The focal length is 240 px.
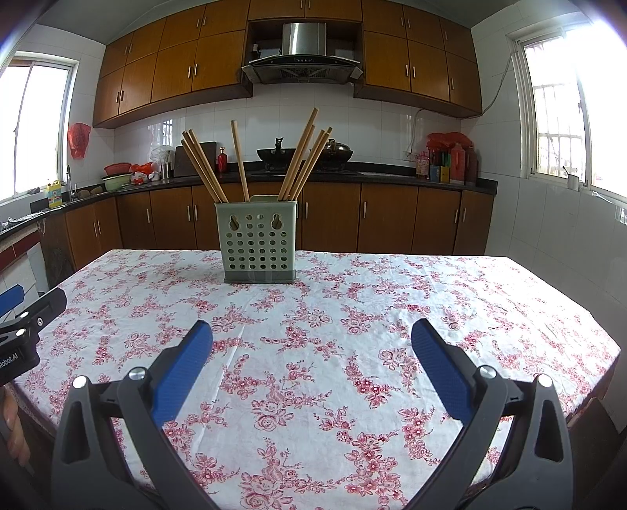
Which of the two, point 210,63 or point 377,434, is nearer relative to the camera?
point 377,434

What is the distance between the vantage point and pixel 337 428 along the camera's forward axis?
0.17 meters

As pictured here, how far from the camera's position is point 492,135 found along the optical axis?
1.40 metres

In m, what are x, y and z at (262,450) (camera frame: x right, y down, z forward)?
(-0.040, 0.155, 0.142)

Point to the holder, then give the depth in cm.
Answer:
(259, 242), 38.7 cm

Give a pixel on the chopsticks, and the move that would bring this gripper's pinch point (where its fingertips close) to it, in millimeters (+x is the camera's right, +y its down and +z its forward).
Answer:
(297,159), offset (-22, -168, 179)

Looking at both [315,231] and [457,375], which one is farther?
[315,231]

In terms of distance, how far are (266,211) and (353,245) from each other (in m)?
1.32

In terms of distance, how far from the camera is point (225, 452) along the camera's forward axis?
0.442 feet

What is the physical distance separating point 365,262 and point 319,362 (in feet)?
0.99

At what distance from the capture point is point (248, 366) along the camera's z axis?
0.23 m

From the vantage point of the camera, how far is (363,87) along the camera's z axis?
1477 millimetres

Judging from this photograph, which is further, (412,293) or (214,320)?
(412,293)

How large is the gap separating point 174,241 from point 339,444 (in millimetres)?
1771

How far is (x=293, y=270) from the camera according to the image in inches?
16.32

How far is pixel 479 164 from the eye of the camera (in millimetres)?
1660

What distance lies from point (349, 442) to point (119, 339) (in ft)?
0.99

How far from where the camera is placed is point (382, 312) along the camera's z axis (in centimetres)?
33.5

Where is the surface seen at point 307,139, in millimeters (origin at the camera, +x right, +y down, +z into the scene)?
(-8, -156, 296)
